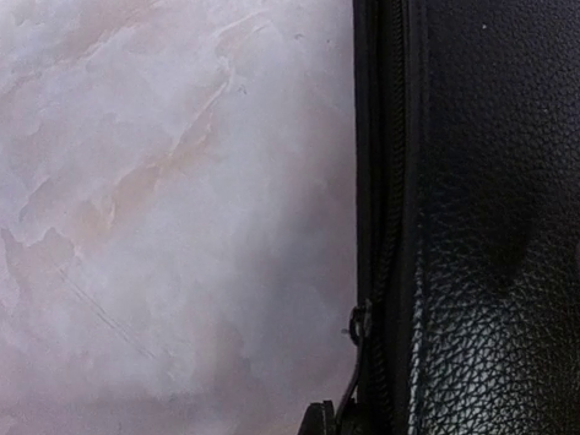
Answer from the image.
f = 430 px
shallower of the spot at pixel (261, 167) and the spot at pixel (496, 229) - The spot at pixel (496, 229)
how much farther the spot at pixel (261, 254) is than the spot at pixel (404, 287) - 0.029 metres
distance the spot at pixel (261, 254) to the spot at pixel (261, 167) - 0.023 metres
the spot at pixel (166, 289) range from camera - 0.106 metres
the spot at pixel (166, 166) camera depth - 0.111 metres
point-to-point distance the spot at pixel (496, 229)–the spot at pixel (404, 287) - 0.023 metres
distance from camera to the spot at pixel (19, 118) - 0.110 metres
